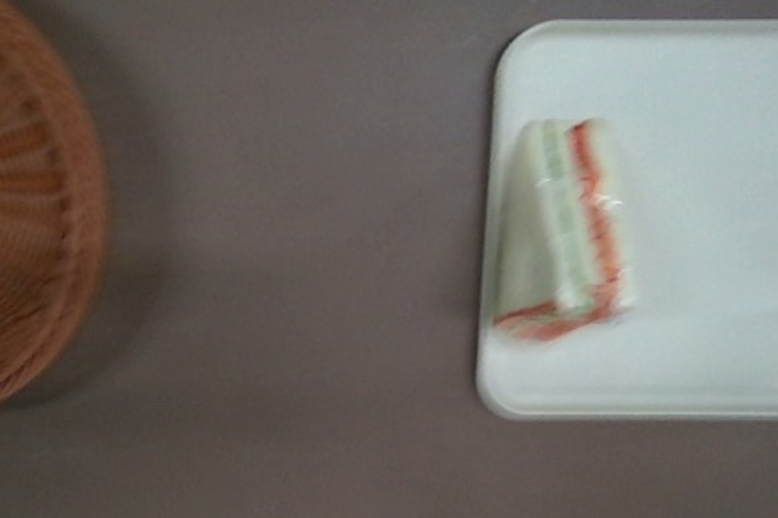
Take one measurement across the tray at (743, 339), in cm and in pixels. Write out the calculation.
True span ≈ 26.9 cm
Opposite edges: (684, 23), (684, 417)
Span in pixels = 417 − 23 = 394 px
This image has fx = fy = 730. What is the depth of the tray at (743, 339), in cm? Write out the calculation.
Depth = focal length × true span / span in pixels = 730 × 26.9 / 394 = 49.8 cm
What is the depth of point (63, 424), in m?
0.55
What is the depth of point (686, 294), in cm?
51.0
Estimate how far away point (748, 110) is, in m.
0.48
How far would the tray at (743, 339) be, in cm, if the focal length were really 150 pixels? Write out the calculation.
Depth = focal length × true span / span in pixels = 150 × 26.9 / 394 = 10.2 cm
